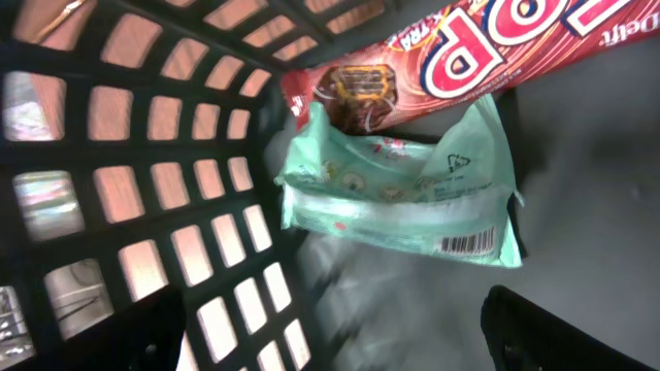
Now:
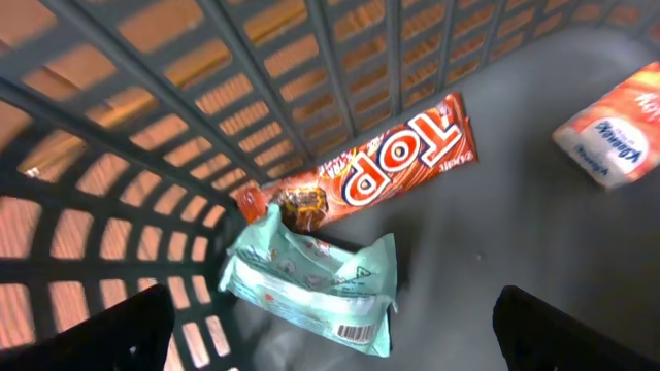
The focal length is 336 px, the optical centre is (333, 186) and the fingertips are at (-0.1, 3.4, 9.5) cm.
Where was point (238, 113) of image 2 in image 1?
out of view
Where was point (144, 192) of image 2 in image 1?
[140, 47]
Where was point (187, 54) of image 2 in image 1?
out of view
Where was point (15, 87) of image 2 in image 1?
out of view
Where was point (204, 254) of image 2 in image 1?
[246, 132]
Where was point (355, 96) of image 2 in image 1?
out of view
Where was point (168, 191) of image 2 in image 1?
[179, 47]
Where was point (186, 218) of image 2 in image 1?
[215, 86]
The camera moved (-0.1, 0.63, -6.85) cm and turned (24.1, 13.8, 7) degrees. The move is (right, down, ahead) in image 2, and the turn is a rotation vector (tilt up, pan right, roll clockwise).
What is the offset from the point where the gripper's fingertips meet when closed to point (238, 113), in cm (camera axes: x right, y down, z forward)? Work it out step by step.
Match in image 1: out of view, so can't triangulate
Depth by eye ≈ 17.4 cm
Right of the camera = (x - centre x) · depth / focal length = (238 - 333) · 17.4 / 336 = -4.9 cm
Down from the camera = (y - centre y) · depth / focal length = (113 - 186) · 17.4 / 336 = -3.8 cm
Offset = (right, down, depth) - fingertips = (-4.9, -3.8, 17.4) - (-0.1, 3.4, 9.5) = (-4.8, -7.2, 7.9) cm
Between the fingers? no
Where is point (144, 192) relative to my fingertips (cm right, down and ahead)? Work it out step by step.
Match in image 1: (140, 47)
Lens distortion: small
Without the rotation = (140, 47) rotated by (-24.1, -13.8, -7) degrees = (23, 217)
Disparity in x = 23 - 144 = -121 px
Pixels from centre = 23 - 333 = -310 px
Depth = (focal length · move right - pixels from centre · move ahead) / disparity = (336 · (-0.1) - (-310) · (-6.85)) / (-121) = (-33.6 - 2123.5) / (-121) = -2157.1 / (-121) = 17.8 cm
Right of the camera = (x - centre x) · depth / focal length = (144 - 333) · 17.8 / 336 = -10.0 cm
Down from the camera = (y - centre y) · depth / focal length = (192 - 186) · 17.8 / 336 = 0.3 cm
Offset = (right, down, depth) - fingertips = (-10.0, 0.3, 17.8) - (-0.1, 3.4, 9.5) = (-9.9, -3.1, 8.3) cm
Between the fingers? no
